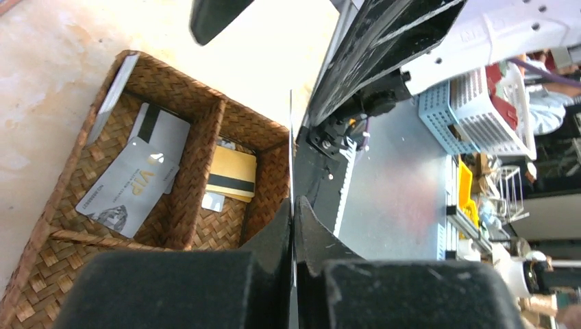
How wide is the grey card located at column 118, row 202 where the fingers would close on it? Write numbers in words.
Two inches
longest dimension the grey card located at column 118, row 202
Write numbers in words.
Three inches
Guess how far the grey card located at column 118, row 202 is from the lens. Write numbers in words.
Eleven inches
